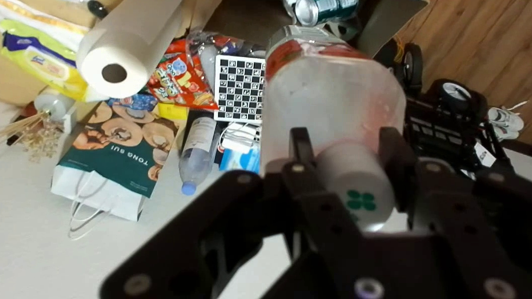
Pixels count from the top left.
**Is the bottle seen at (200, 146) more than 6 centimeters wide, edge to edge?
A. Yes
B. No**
A.

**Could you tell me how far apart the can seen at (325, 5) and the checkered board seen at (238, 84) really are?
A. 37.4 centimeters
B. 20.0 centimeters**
A.

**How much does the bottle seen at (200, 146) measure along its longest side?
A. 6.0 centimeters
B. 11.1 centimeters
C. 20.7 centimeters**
C.

